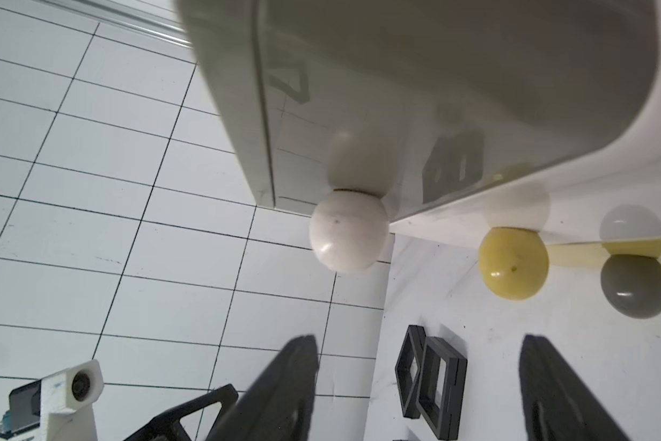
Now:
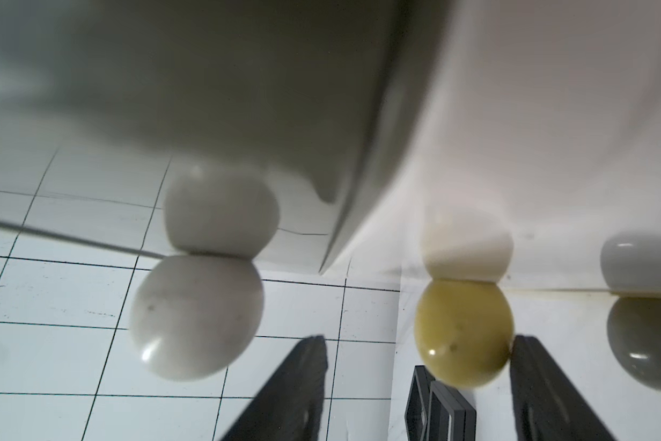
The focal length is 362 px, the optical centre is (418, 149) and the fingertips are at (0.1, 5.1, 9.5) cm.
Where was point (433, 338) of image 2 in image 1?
[496, 264]
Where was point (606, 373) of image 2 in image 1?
[596, 306]
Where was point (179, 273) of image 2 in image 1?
[349, 201]
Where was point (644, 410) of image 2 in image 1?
[616, 339]
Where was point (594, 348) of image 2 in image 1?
[590, 287]
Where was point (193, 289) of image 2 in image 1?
[360, 212]
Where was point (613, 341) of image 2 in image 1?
[604, 283]
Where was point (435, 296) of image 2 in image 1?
[498, 237]
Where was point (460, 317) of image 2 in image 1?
[518, 250]
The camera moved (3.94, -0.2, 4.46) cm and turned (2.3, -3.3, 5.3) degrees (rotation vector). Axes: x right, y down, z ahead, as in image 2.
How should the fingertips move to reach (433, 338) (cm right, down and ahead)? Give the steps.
Match in image 1: (496, 264)
Lens distortion: small
With the camera's turn undone = (496, 264) rotated by (-2.3, 3.3, -5.3) degrees = (531, 273)
Disparity in x = 531 - 433 = 98 px
Pixels from centre = 531 - 418 = 113 px
Depth = (focal length * move right - pixels from centre * move ahead) / disparity = (362 * 3.94 - 113 * 4.46) / 98 = (1426.28 - 503.98) / 98 = 922.3 / 98 = 9.4 cm
Right of the camera: about 0.4 cm
Down from the camera: about 4.6 cm
From the fingertips = (right, down, depth) - fingertips = (0.4, 4.6, 9.4) - (0.1, 5.1, 9.5) = (0.3, -0.5, -0.1) cm
Would the fingertips close on that exact spot? yes
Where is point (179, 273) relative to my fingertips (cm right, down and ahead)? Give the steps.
Match in image 1: (349, 201)
Lens distortion: small
With the camera's turn undone = (349, 201) rotated by (-2.3, 3.3, -5.3) degrees = (376, 221)
Disparity in x = 376 - 179 = 197 px
Pixels from centre = 376 - 418 = -42 px
Depth = (focal length * move right - pixels from centre * move ahead) / disparity = (362 * 3.94 - (-42) * 4.46) / 197 = (1426.28 - (-187.32)) / 197 = 1613.6 / 197 = 8.2 cm
Right of the camera: about -5.4 cm
Down from the camera: about 2.6 cm
From the fingertips = (right, down, depth) - fingertips = (-5.4, 2.6, 8.2) - (0.1, 5.1, 9.5) = (-5.5, -2.5, -1.3) cm
Would the fingertips close on that exact spot? no
